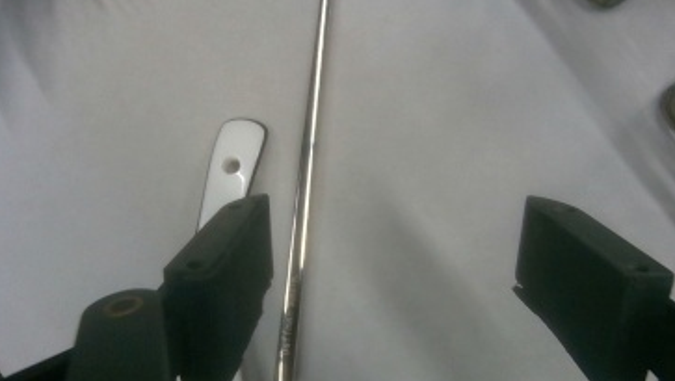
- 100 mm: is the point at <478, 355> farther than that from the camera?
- yes
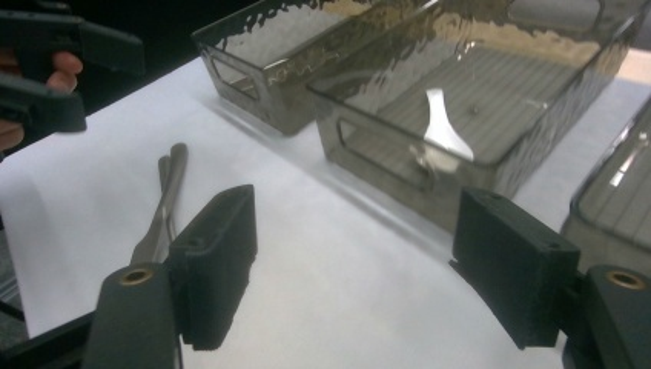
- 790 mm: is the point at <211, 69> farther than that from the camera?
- no
